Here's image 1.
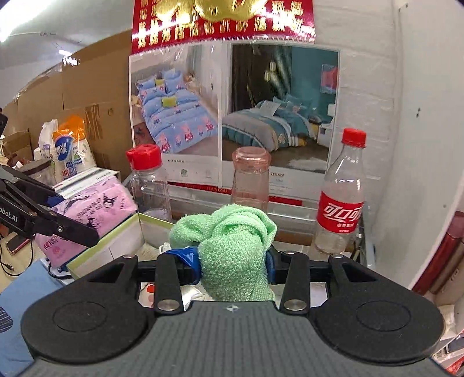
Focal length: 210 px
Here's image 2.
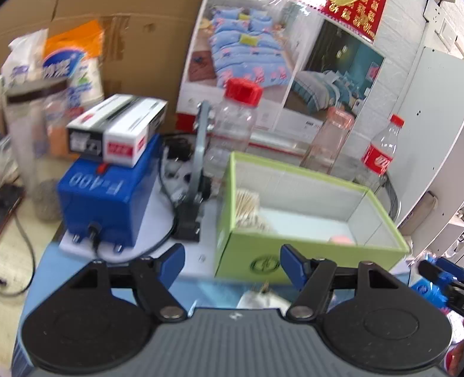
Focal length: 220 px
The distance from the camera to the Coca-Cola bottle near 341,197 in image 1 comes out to 235 millimeters.
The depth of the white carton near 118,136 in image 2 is 221 millimeters.
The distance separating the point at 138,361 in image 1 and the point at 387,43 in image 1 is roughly 450 millimeters.
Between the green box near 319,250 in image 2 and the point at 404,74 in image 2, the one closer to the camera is the green box near 319,250 in image 2.
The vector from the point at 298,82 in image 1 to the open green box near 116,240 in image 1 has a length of 383 millimeters.
